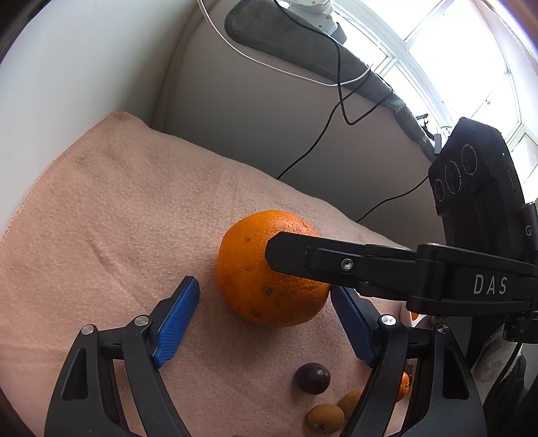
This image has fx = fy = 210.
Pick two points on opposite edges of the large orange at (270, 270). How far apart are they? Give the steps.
Real span ≈ 6.5 cm
Edges: (257, 213), (283, 326)
Span in the image = sqrt((283 - 257)^2 + (326 - 213)^2) = 116 px
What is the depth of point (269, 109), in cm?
29.0
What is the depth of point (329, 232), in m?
0.223
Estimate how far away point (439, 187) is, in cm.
11.8
